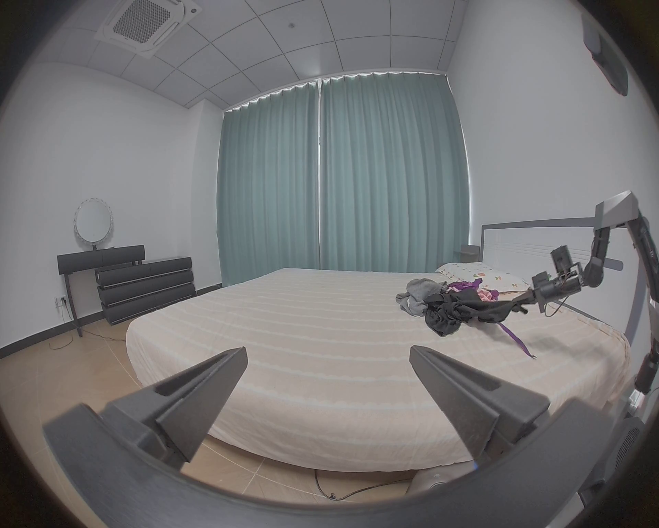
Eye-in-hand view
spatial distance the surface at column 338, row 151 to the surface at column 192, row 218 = 206 cm
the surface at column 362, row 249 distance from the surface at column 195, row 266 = 223 cm
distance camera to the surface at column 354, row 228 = 193 cm
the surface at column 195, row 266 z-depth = 210 cm
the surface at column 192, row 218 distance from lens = 198 cm
